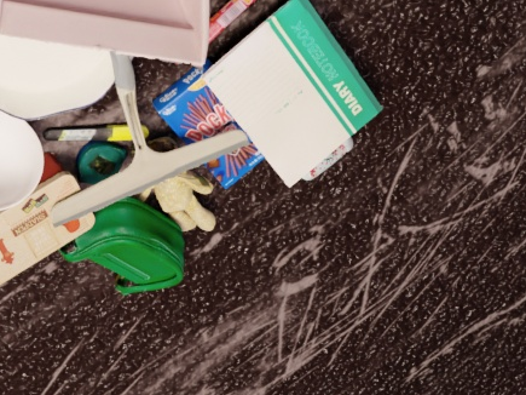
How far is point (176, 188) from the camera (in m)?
1.291
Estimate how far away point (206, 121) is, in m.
1.301
